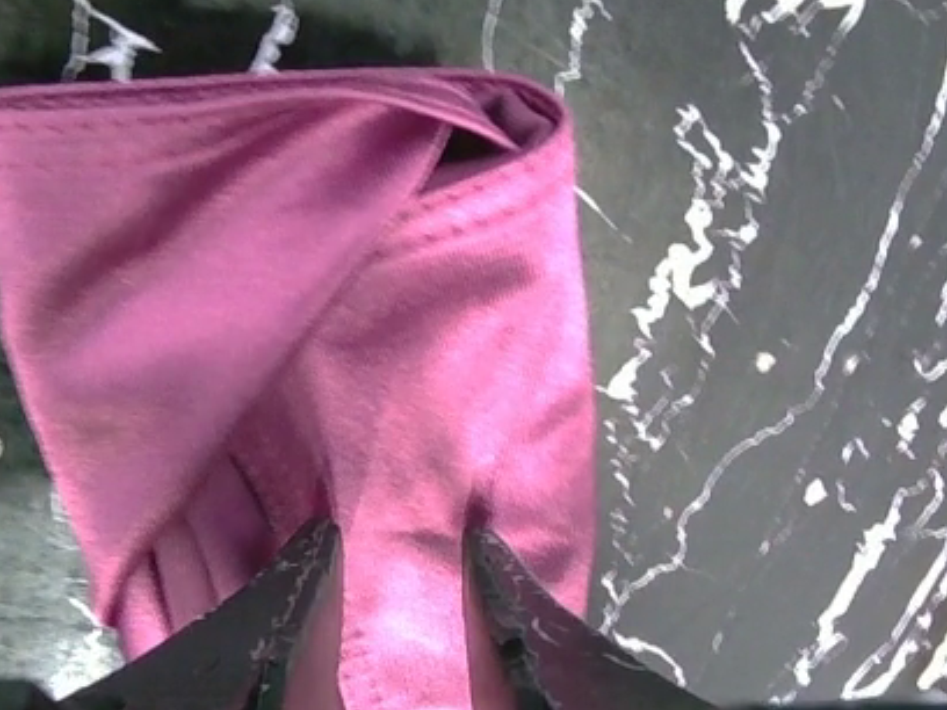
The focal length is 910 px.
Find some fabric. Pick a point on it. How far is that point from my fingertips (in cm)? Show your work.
Where the fingertips would meet: pixel (407, 548), depth ≈ 14.9 cm
Fabric: pixel (293, 293), depth ≈ 13.3 cm
Forward = object depth - fingertip depth = 13.3 - 14.9 = -1.6 cm
Right of the fingertips ≈ -1.7 cm
Down from the fingertips ≈ -4.0 cm
Distance = √(forward² + right² + down²) = √((-1.6)² + (-1.7)² + (-4.0)²) = 4.6 cm
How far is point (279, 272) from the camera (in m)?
0.132
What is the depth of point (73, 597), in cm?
15.6
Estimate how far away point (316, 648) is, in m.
0.111
